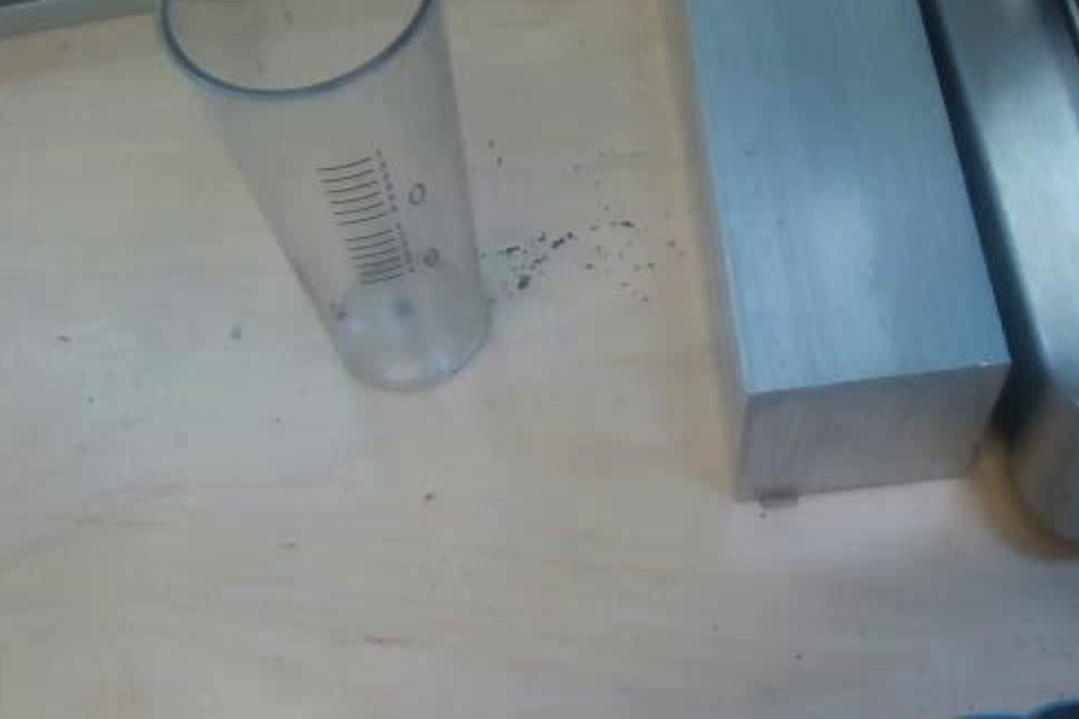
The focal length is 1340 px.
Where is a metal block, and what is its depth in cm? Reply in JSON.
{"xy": [865, 344], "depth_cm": 26.6}
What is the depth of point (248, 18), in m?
0.27
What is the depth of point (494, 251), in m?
0.35
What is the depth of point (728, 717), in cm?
29.1
